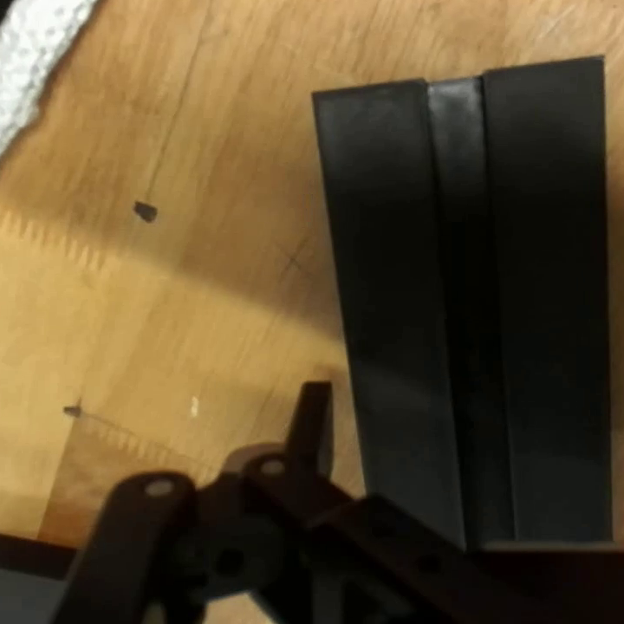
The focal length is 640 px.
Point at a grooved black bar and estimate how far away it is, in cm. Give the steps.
Location: (545, 98)
Edge pixels: (500, 301), (607, 299)
Span in the image = √((607 - 500)² + (301 - 299)²) = 107 px
True span ≈ 2.4 cm
Depth = focal length × true span / span in the image = 640 × 2.4 / 107 = 14.4 cm
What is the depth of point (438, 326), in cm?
15.2
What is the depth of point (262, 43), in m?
0.154
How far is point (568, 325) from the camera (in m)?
0.150
